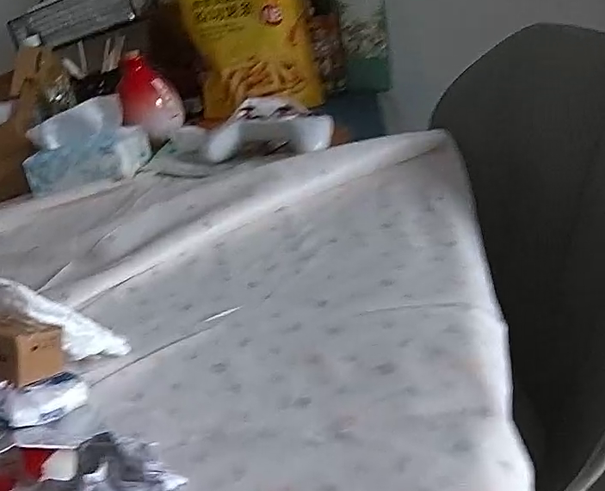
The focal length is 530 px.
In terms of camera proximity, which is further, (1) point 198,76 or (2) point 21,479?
(1) point 198,76

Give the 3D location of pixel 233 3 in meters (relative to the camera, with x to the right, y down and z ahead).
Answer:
(-0.083, -0.390, 0.775)

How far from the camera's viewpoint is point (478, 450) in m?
0.216

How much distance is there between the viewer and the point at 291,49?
2.644ft

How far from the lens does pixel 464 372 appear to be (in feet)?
0.861

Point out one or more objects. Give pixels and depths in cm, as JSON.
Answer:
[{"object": "flat blue-and-white packet", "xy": [10, 394], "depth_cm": 20.8}, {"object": "red-and-white carton", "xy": [6, 484], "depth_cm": 18.6}, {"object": "worktop", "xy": [264, 359], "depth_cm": 28.5}]

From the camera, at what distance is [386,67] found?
0.934 metres

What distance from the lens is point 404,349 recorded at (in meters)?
0.284

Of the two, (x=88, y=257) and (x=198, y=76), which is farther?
(x=198, y=76)

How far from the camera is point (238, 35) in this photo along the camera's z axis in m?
0.794

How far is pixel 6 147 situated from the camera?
0.637m

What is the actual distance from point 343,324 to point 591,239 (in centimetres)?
37.7

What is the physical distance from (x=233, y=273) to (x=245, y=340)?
3.31 inches

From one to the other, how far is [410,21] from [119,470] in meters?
0.992

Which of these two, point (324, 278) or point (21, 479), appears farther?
point (324, 278)

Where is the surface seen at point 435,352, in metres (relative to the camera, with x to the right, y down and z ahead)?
(0.074, 0.054, 0.279)

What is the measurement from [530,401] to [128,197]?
0.547 metres

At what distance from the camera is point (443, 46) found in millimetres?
965
